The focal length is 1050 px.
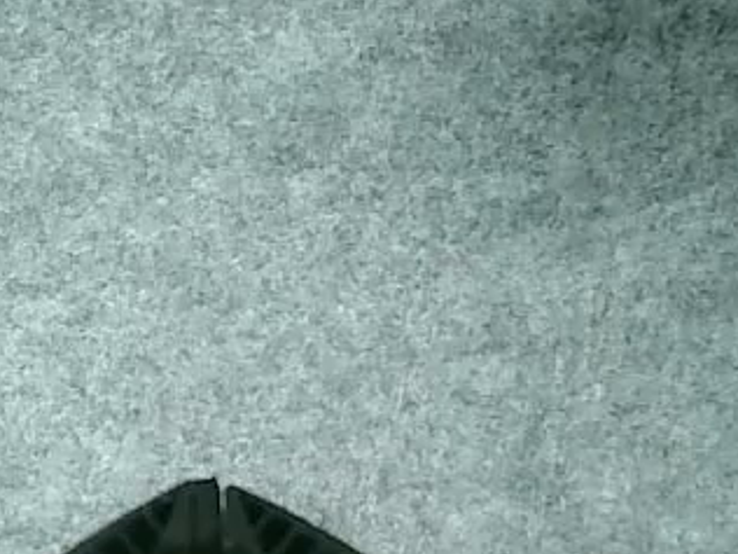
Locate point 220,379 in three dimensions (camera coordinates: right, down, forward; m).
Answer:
(-0.034, 0.024, 0.242)

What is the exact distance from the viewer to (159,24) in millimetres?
230

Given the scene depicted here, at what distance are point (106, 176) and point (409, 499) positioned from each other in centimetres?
10.2

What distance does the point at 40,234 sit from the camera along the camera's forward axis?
0.241 meters

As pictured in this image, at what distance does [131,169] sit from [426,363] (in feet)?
0.261

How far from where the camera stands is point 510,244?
0.231 metres

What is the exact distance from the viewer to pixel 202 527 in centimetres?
12.1

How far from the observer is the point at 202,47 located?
0.756ft

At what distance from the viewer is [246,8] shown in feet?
0.748

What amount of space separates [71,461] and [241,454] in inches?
1.68

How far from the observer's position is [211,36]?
0.230m

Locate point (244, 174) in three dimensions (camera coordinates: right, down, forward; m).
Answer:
(-0.028, -0.023, 0.234)

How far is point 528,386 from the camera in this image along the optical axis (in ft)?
0.773

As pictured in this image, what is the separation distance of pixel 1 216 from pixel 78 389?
4.4 centimetres

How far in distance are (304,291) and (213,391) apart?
0.107 ft

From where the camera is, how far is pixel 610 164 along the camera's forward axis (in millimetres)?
226

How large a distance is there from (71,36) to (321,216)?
0.224ft

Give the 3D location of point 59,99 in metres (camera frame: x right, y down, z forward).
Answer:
(-0.070, -0.040, 0.235)
